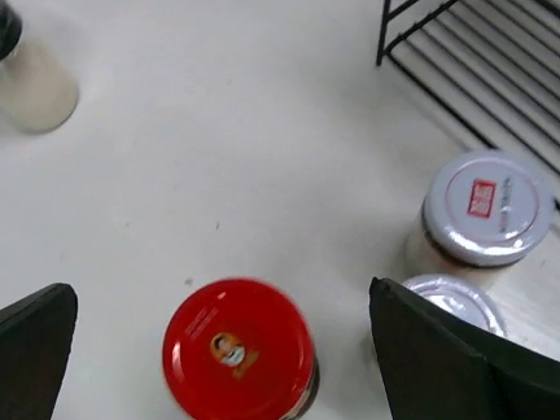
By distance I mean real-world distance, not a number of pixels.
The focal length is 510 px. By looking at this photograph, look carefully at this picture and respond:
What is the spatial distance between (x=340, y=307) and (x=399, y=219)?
7.7 cm

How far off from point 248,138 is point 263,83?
2.08 inches

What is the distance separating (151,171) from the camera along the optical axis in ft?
1.338

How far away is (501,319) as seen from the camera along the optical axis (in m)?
0.251

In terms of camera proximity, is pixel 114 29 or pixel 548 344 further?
pixel 114 29

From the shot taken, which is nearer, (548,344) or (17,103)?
(548,344)

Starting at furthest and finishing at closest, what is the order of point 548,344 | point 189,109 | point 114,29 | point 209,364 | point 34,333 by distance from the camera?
1. point 114,29
2. point 189,109
3. point 548,344
4. point 209,364
5. point 34,333

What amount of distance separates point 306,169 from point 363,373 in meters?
0.154

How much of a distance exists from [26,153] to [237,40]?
208 mm

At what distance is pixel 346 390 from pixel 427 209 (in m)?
0.133

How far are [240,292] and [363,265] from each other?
15.7 centimetres

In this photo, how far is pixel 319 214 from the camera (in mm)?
381

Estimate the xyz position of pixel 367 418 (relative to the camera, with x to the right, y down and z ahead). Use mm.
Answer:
(55, 132, 324)

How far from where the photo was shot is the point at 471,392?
0.087m

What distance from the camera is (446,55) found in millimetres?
422

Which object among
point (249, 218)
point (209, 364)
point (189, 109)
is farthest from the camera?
point (189, 109)

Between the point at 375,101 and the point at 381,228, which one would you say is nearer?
the point at 381,228

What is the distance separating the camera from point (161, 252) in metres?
0.381

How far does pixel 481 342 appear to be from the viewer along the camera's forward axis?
0.097 meters

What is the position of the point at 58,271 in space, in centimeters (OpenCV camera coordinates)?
(-17.1, 4.8, 38.3)

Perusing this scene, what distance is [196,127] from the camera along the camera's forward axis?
1.376 ft

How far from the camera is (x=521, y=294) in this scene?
13.60 inches

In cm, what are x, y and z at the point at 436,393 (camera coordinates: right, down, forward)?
(3.0, 3.6, 10.1)
